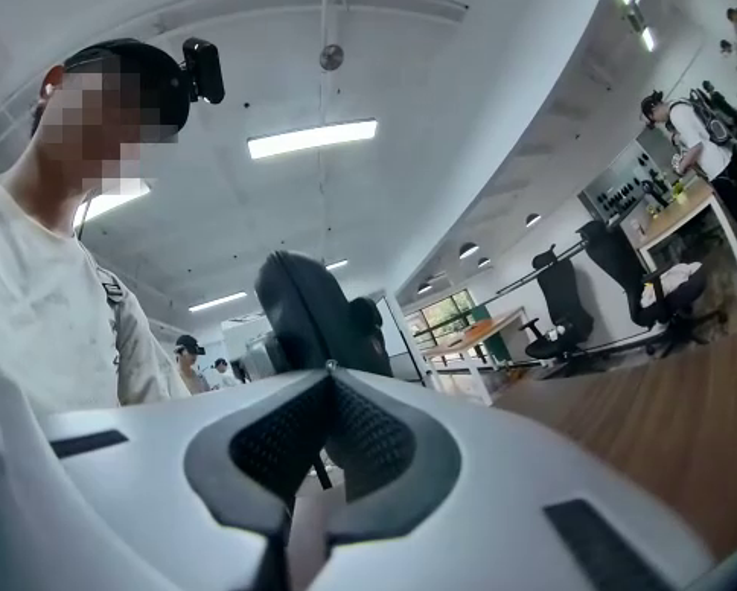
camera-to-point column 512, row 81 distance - 144 centimeters.
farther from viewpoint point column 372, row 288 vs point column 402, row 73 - Point column 372, row 288.
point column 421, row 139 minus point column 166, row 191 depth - 74 centimeters.
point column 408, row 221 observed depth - 416 centimeters.
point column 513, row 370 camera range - 284 centimeters.
